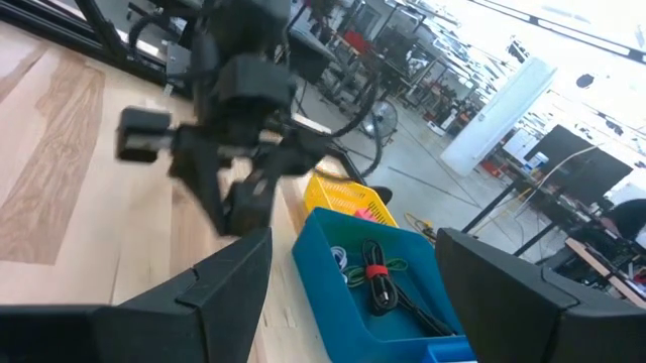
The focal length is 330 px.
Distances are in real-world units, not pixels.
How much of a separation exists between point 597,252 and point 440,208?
1606 millimetres

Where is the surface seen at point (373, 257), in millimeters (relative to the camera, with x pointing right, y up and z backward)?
(72, -108, -479)

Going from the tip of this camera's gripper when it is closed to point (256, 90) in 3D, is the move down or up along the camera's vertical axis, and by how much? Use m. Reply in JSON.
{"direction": "up", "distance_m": 0.094}

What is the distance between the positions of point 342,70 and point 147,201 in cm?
482.8

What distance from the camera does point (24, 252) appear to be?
0.823ft

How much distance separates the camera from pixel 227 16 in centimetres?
28.0

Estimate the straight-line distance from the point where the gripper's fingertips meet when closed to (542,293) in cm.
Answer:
5.6

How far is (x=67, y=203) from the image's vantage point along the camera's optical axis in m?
0.302

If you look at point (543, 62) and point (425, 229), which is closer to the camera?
point (425, 229)

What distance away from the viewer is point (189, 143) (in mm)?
264

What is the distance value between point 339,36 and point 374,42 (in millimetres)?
523

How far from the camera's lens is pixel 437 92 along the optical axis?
503.1 cm

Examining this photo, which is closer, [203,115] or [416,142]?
[203,115]

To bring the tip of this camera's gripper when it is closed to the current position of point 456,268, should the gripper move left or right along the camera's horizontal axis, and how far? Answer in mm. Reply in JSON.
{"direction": "right", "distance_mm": 27}

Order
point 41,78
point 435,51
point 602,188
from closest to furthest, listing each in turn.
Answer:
point 41,78, point 602,188, point 435,51

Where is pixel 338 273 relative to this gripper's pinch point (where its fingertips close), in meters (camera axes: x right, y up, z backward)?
(0.005, -0.078, -0.243)

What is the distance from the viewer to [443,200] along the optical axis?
4.307 meters

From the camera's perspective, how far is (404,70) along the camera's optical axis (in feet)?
16.174

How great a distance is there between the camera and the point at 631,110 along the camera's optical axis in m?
3.860

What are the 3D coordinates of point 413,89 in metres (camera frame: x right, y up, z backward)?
(1.369, 1.456, -5.050)

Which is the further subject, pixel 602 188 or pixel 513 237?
pixel 513 237

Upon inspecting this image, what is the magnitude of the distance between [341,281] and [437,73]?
207.70 inches

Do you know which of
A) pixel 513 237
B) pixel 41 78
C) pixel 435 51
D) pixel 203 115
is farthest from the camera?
pixel 435 51

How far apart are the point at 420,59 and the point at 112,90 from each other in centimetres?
506.8

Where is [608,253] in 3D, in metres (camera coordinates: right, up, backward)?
(2.287, -0.563, -2.623)

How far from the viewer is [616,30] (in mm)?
3932

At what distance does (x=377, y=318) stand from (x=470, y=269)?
0.383 metres
